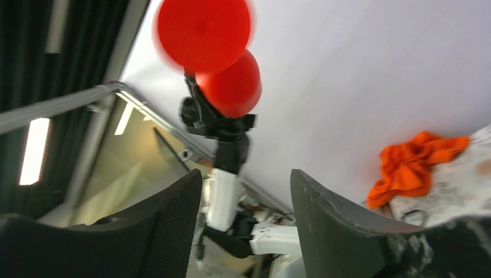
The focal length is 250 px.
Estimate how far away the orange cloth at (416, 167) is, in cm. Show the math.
Real size ≈ 14.2 cm
Endpoints: (405, 142), (427, 193)
Size in pixels = √((427 - 405)² + (193 - 142)²) = 56 px
Distance from the camera = focal length × real size / size in pixels = 250 × 14.2 / 56 = 63.4 cm
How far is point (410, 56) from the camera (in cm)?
61.8
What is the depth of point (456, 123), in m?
0.65
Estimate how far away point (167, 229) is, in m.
0.08
